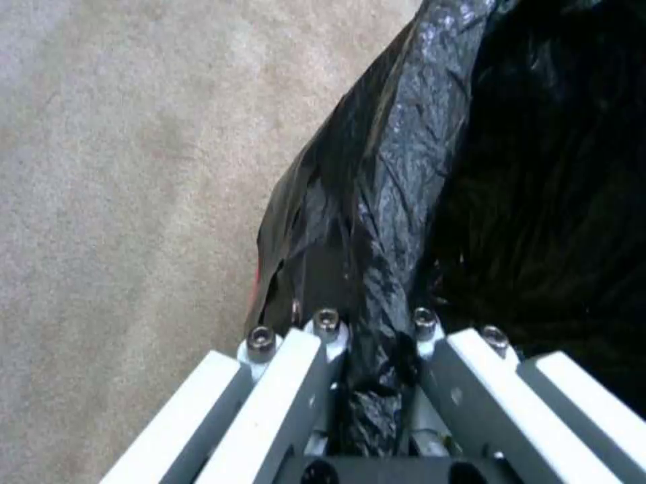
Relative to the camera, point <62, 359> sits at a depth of 307 millimeters.
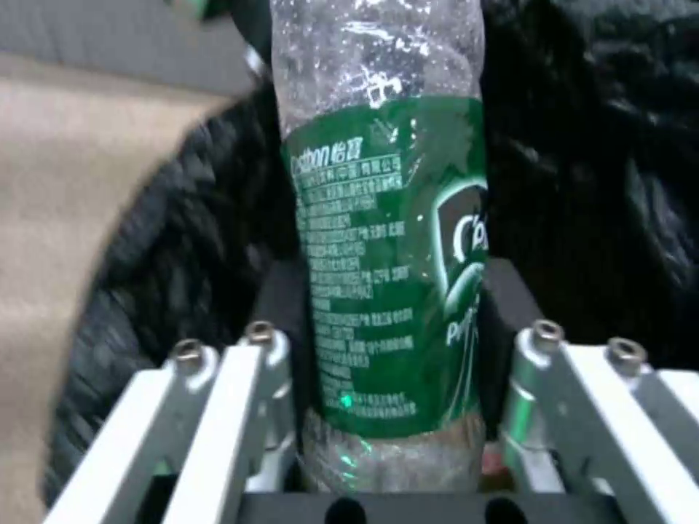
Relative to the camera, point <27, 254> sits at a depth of 446 millimeters.
